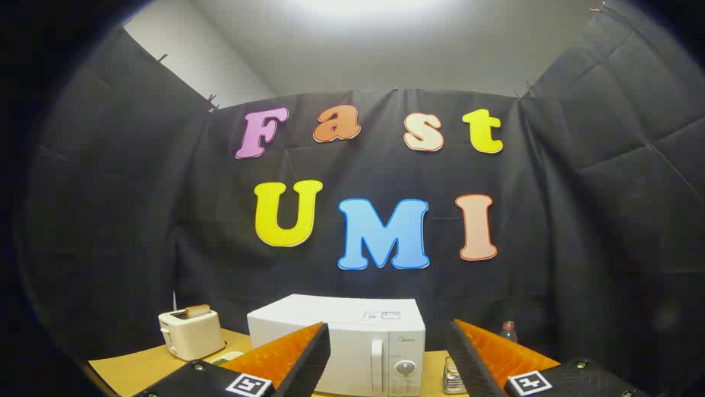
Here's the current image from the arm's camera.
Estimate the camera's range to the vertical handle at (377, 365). Estimated at 37.7 cm.
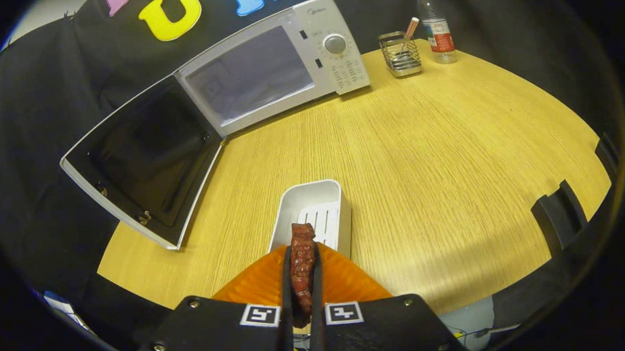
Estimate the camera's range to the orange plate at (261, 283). Estimated at 9.7 cm.
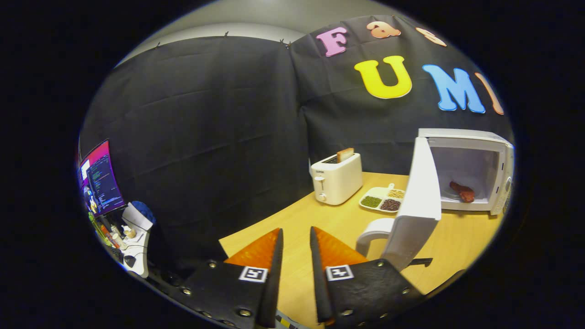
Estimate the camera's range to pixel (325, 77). Estimated at 77.0 cm.
